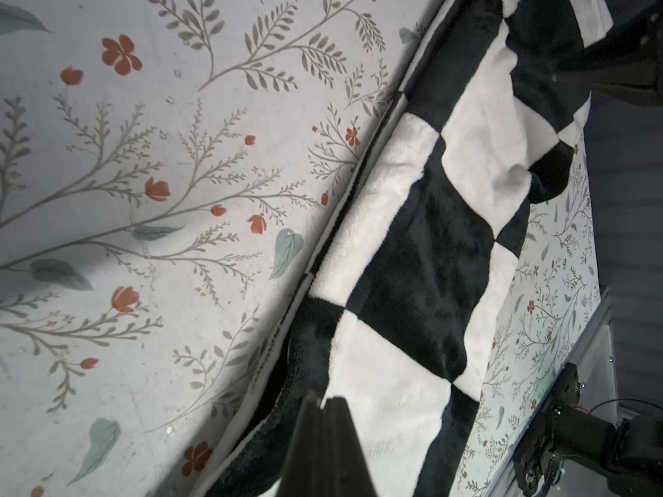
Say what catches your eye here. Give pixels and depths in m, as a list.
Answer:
- pillowcase (424, 258): 0.236 m

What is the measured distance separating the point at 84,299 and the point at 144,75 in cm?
10.4

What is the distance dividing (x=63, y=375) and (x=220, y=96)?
0.15 meters

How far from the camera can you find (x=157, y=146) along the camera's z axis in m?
0.14

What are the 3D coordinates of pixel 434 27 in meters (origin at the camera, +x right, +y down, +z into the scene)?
(0.082, -0.165, 0.236)

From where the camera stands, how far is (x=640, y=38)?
0.733ft

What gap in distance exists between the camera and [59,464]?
0.418 feet

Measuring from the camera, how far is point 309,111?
19.1 cm

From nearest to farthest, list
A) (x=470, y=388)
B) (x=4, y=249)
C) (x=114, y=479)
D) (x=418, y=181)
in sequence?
(x=4, y=249), (x=114, y=479), (x=418, y=181), (x=470, y=388)

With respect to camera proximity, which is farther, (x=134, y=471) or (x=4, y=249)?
(x=134, y=471)

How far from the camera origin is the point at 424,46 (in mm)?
232

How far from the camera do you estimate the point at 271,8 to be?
17.2 cm

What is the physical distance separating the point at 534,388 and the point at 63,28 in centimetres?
55.2

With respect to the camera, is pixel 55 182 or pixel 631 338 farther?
pixel 631 338

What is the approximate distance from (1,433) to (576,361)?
2.184 feet

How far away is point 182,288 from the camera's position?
15.3 centimetres

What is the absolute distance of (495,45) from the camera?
281 millimetres

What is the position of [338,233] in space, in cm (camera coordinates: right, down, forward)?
(0.4, -0.9, 19.5)
